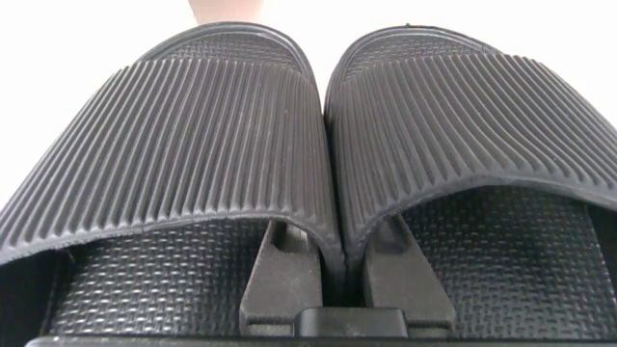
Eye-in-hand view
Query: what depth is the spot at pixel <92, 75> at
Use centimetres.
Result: 34.0cm.
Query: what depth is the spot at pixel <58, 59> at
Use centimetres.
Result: 31.6cm.
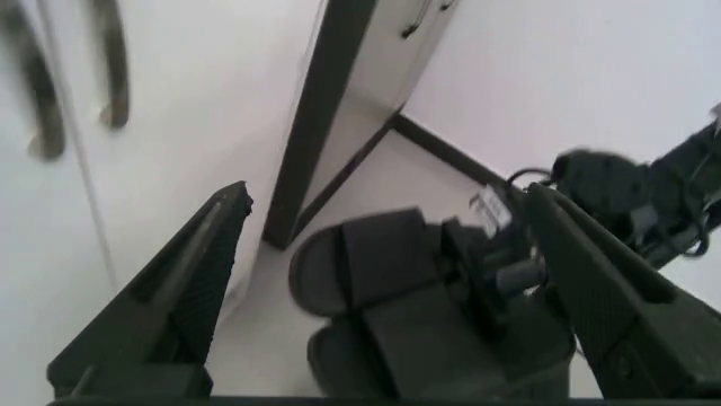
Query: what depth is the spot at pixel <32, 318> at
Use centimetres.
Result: 24.2cm.
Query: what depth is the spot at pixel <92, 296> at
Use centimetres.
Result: 29.2cm.
